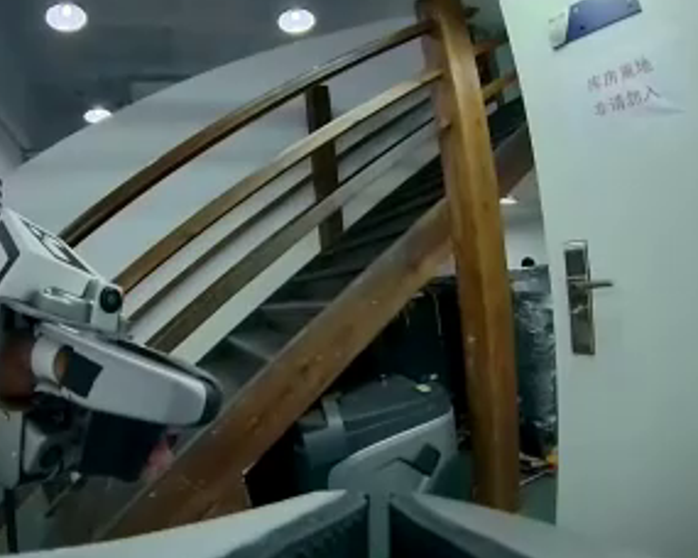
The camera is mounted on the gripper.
- Would the handle at [576, 297] be more than 0.51 meters from the camera in this shot?
(1) No
(2) Yes
- 2
- Quick one: depth of point [429, 334]?
(1) 0.79 meters
(2) 0.51 meters
(3) 1.87 meters
(4) 1.21 meters
- 3
- quick check: point [620, 488] or point [206, 270] closer to cam?
(1) point [206, 270]
(2) point [620, 488]
- 2
- Can you see whether point [417, 57] or point [86, 20] is farther from the camera?
(1) point [86, 20]
(2) point [417, 57]
- 2
- From where this photo was taken, how far away is point [417, 456]?
(1) 1.10 meters
(2) 0.36 meters
(3) 0.21 meters
(4) 0.63 meters
- 1
- Where along the depth axis is point [542, 258], counting from the camera?
(1) 5.65 meters
(2) 1.86 meters
(3) 3.24 meters
(4) 9.86 meters
- 3
- How far does point [417, 57] sit from the handle at [576, 297]?
(1) 4.97 meters
(2) 2.92 meters
(3) 1.71 meters
(4) 1.00 meters
- 2
